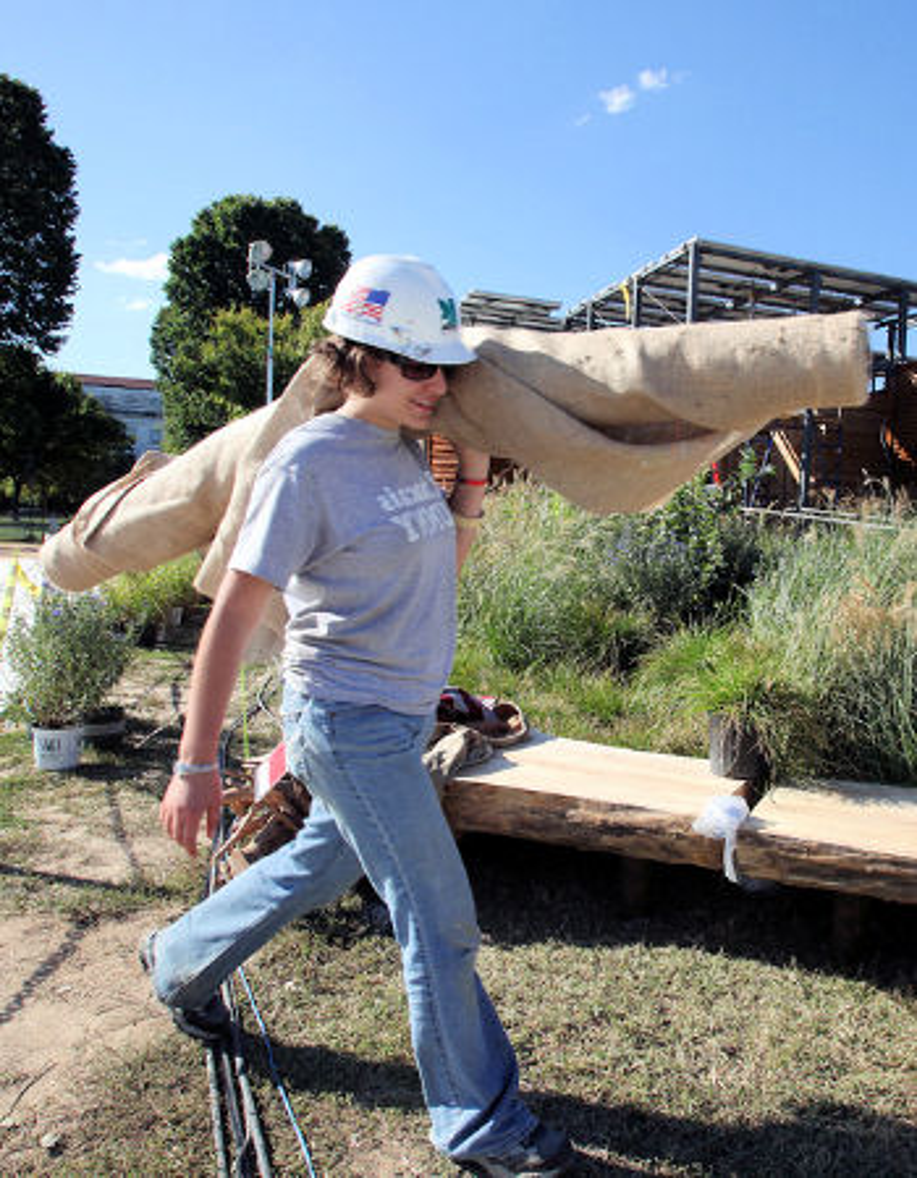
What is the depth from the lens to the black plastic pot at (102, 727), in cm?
525.0
